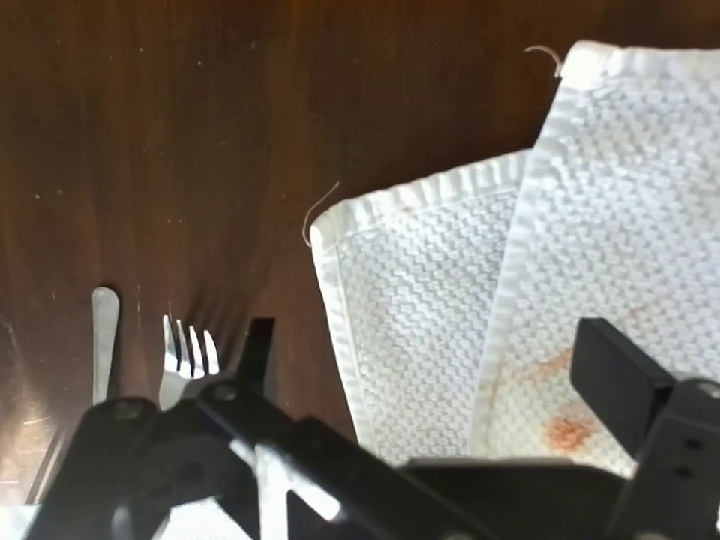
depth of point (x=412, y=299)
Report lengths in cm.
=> 20.8
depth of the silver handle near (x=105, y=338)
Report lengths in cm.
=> 24.9
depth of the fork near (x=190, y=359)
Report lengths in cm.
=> 24.2
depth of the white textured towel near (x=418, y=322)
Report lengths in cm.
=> 21.0
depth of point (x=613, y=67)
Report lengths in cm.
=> 17.2
